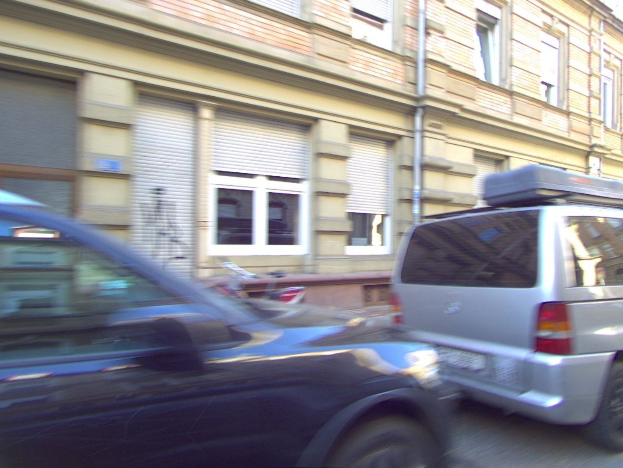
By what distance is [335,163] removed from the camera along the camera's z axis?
7.06m

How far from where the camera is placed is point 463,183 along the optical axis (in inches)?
350

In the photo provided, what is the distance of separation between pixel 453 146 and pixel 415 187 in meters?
1.59

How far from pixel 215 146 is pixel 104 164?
1.72 metres

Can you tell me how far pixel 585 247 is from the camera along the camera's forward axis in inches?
122

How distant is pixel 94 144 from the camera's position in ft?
16.6

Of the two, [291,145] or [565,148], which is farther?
[565,148]

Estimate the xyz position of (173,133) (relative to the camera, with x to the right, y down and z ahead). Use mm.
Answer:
(-2111, -1461, 5812)

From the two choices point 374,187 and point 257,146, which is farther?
point 374,187

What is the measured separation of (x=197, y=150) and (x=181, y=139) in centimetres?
29

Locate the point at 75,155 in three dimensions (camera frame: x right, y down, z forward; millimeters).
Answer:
(-3192, -1018, 5119)

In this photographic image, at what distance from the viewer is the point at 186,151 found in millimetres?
5942

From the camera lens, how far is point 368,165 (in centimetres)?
791

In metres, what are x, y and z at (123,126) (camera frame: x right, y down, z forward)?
(-2.58, -1.41, 5.22)

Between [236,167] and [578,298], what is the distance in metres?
5.00

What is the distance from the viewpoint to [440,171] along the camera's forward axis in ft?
27.2

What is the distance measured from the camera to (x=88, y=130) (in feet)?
16.3

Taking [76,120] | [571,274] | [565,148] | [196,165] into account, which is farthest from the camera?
[565,148]

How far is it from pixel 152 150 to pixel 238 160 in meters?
1.36

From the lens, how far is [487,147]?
9.37 m

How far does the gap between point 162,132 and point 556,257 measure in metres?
5.22

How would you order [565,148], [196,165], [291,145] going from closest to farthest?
[196,165] → [291,145] → [565,148]

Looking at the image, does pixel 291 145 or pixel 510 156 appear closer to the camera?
pixel 291 145
